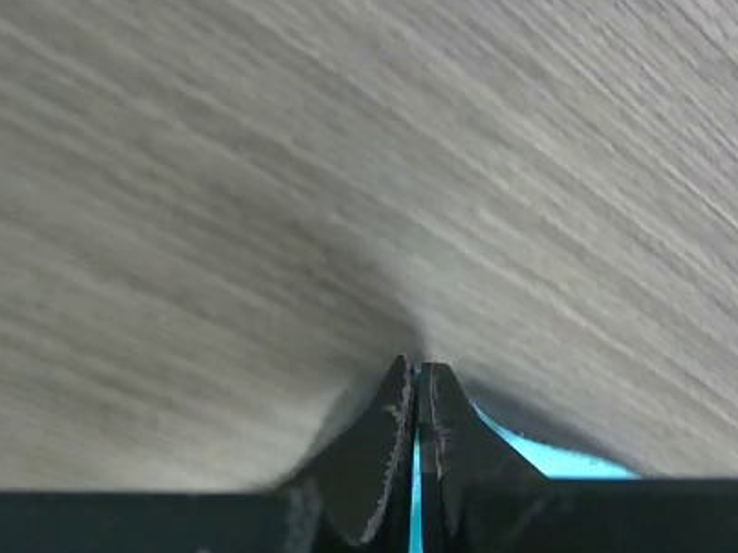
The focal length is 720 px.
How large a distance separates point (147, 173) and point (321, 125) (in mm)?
32

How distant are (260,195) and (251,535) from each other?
10.6 cm

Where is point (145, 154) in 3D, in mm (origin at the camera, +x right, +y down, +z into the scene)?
(-38, -21, 128)

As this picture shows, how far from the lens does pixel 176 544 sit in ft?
0.11

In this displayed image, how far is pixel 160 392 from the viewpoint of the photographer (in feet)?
0.47

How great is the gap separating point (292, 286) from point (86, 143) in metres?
0.04

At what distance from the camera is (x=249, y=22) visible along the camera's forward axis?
126 millimetres

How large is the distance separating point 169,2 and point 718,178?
12.4 cm

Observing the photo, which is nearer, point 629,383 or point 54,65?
point 54,65

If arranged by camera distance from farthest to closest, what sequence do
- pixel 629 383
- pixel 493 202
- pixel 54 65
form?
1. pixel 629 383
2. pixel 493 202
3. pixel 54 65

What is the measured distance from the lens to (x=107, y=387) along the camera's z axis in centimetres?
13.9

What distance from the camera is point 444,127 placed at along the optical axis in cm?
14.1

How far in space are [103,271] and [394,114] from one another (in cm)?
6.0

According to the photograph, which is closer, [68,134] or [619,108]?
[68,134]

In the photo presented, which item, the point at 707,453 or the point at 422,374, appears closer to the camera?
the point at 422,374

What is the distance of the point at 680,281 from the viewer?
0.552 feet

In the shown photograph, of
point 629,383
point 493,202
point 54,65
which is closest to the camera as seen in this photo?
point 54,65

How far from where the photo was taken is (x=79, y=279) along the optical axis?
0.13 metres

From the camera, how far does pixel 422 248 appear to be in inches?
5.80

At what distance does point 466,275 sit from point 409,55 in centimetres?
4.6

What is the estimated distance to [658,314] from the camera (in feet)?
0.56

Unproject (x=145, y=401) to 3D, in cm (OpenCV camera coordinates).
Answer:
(-4.2, 2.4, 14.2)

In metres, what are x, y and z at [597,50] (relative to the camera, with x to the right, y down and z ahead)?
(0.047, -0.046, 0.144)
